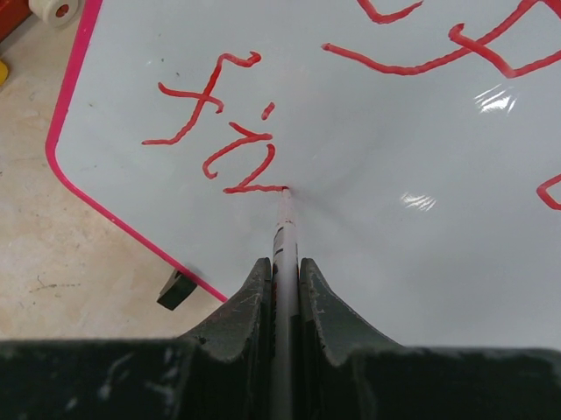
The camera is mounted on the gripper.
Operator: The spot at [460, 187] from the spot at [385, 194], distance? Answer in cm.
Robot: 3.2
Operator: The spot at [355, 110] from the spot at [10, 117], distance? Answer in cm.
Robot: 23.9
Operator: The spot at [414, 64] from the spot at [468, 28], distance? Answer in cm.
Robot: 2.0
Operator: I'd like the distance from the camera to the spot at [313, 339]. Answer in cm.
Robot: 7.1
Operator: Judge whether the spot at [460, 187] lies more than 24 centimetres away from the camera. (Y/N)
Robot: N
